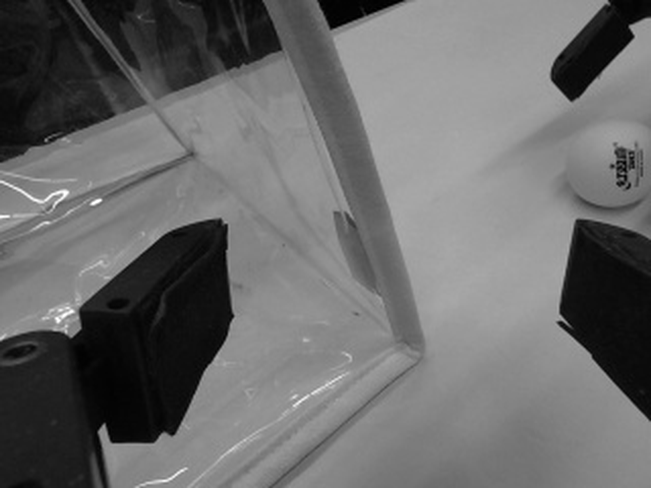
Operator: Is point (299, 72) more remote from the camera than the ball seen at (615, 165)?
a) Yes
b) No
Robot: b) No
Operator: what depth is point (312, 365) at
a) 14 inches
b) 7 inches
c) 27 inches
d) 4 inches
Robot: b) 7 inches
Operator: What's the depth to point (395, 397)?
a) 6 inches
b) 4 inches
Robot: a) 6 inches
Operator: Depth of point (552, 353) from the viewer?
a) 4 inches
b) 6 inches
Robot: b) 6 inches
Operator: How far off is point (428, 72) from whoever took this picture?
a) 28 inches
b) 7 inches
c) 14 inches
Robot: c) 14 inches
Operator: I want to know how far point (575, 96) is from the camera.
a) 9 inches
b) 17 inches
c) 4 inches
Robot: a) 9 inches
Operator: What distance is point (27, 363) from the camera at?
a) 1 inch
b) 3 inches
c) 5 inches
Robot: b) 3 inches
